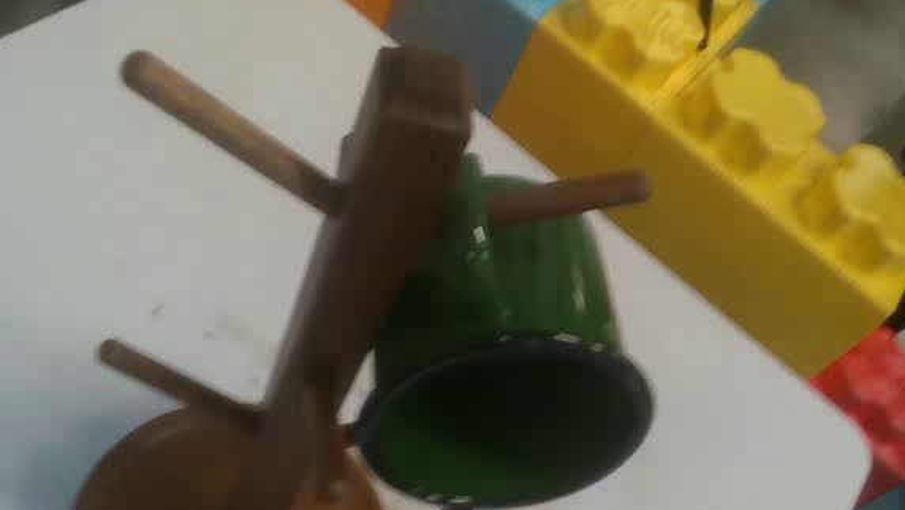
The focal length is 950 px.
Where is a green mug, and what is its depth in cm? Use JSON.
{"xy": [477, 425], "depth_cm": 31.9}
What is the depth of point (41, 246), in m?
0.51
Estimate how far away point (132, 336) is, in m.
0.50
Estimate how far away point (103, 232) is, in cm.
52.6
